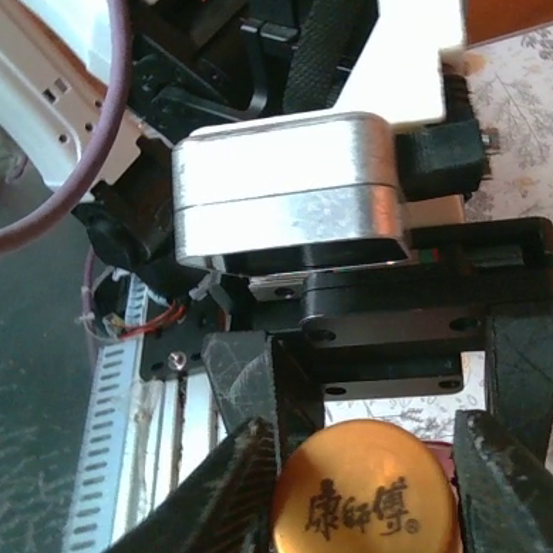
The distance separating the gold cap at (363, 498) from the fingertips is 1.3 cm.
